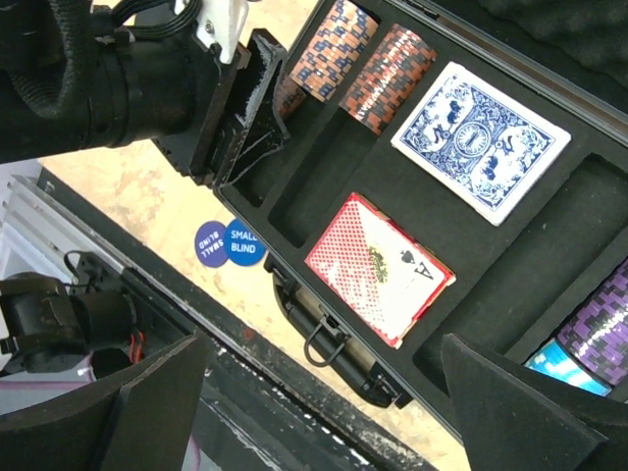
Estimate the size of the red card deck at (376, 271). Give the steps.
Physical span ≈ 8.9 cm
Opposite edges: (327, 229), (423, 311)
Span in the image = √((423 - 327)² + (311 - 229)²) = 126 px
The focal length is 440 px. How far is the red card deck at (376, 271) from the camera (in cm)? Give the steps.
Depth = focal length × physical span / span in the image = 440 × 8.9 / 126 = 31.1 cm
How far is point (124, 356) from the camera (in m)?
0.504
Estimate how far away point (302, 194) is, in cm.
36.8
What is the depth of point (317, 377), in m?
0.402
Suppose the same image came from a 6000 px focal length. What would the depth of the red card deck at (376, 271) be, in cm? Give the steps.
Depth = focal length × physical span / span in the image = 6000 × 8.9 / 126 = 423.8 cm
